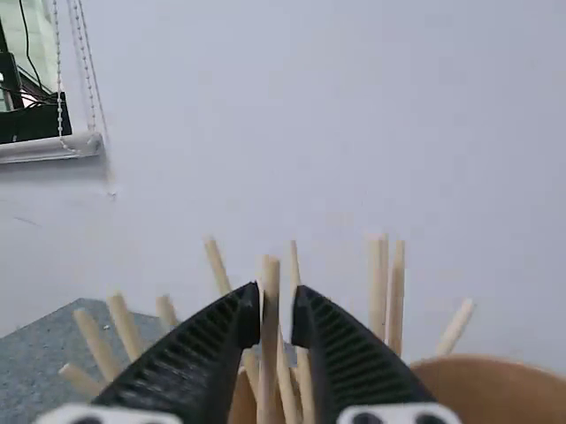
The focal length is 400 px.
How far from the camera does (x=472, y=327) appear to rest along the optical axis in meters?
0.386

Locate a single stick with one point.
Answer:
[270,336]

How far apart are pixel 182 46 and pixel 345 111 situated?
0.203 metres

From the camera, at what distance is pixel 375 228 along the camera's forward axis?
399 mm

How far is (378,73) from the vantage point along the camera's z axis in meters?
0.356

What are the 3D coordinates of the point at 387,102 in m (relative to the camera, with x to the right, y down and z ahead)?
(0.086, -0.100, 0.359)

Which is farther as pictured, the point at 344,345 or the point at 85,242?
the point at 85,242

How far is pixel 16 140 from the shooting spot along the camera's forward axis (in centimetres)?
62.9

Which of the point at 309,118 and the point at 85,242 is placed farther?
the point at 85,242

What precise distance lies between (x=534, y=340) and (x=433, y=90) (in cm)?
24.4

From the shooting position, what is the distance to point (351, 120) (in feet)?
1.246

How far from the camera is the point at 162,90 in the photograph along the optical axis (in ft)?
1.538

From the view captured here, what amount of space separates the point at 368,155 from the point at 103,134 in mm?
352

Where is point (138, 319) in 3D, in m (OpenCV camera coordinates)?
(-0.210, 0.146, 0.548)

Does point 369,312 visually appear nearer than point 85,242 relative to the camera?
Yes

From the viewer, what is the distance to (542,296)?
34.7cm

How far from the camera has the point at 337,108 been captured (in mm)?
383

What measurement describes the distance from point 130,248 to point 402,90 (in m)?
0.416
